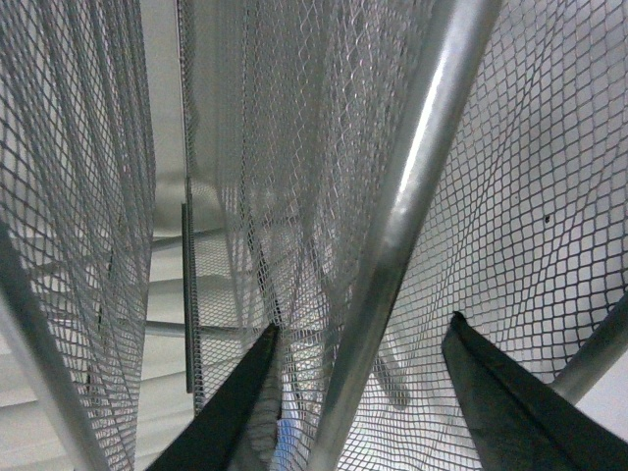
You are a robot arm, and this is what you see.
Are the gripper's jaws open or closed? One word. Open
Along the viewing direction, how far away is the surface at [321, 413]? 9.8 cm
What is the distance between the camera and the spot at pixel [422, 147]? 6.7 cm
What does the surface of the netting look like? It has a fine, grid-like pattern of small holes.
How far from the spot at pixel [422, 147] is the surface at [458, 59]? 1.4 cm
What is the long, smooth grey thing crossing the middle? A metal pole or tube
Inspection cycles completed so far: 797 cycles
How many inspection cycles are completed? 797 cycles
